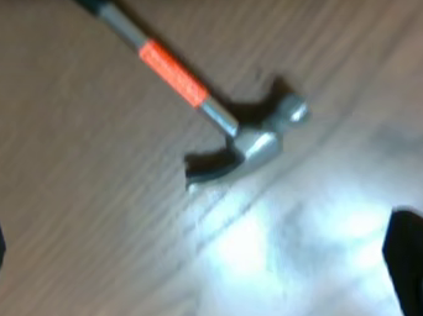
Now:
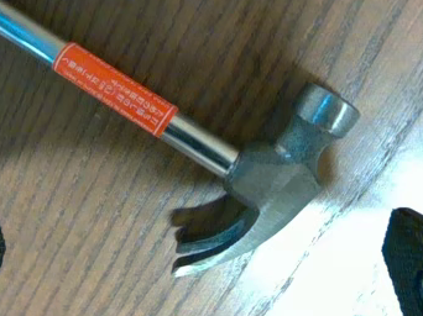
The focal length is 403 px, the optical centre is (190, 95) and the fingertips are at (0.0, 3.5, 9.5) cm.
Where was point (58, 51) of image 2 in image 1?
[143, 42]
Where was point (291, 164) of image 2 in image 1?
[269, 136]
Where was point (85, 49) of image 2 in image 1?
[159, 44]
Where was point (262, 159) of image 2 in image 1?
[252, 131]
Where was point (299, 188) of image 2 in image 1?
[270, 150]
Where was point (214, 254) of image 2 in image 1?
[211, 181]
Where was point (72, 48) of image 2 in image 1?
[151, 43]
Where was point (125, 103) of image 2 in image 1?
[179, 83]
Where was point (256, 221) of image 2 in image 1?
[240, 166]
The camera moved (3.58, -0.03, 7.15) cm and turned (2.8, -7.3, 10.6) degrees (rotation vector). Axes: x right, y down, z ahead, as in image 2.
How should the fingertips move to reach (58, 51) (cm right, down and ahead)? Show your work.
Match in image 1: (143, 42)
Lens distortion: small
Corrected for the turn = (143, 42) rotated by (-2.8, 7.3, -10.6) degrees = (187, 67)
Parallax in x = 187 - 58 = 129 px
Pixels from centre = 187 - 190 = -3 px
Depth = (focal length * move right - pixels from centre * move ahead) / parallax = (403 * 3.58 - (-3) * 7.15) / 129 = (1442.74 - (-21.45)) / 129 = 1464.19 / 129 = 11.4 cm
Right of the camera = (x - centre x) * depth / focal length = (58 - 190) * 11.4 / 403 = -3.7 cm
Down from the camera = (y - centre y) * depth / focal length = (51 - 95) * 11.4 / 403 = -1.2 cm
From the fingertips = (right, down, depth) - fingertips = (-3.7, -1.2, 11.4) - (0.0, 3.5, 9.5) = (-3.7, -4.7, 1.9) cm
If I closed now, would that point be between the fingertips? no
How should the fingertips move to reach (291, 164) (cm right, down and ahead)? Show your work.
Match in image 1: (269, 136)
Lens distortion: small
Corrected for the turn = (269, 136) rotated by (-2.8, 7.3, -10.6) degrees = (333, 137)
Parallax in x = 333 - 291 = 42 px
Pixels from centre = 333 - 190 = 143 px
Depth = (focal length * move right - pixels from centre * move ahead) / parallax = (403 * 3.58 - 143 * 7.15) / 42 = (1442.74 - 1022.45) / 42 = 420.29 / 42 = 10.0 cm
Right of the camera = (x - centre x) * depth / focal length = (291 - 190) * 10.0 / 403 = 2.5 cm
Down from the camera = (y - centre y) * depth / focal length = (164 - 95) * 10.0 / 403 = 1.7 cm
From the fingertips = (right, down, depth) - fingertips = (2.5, 1.7, 10.0) - (0.0, 3.5, 9.5) = (2.5, -1.8, 0.5) cm
If I closed now, would that point be between the fingertips? maybe
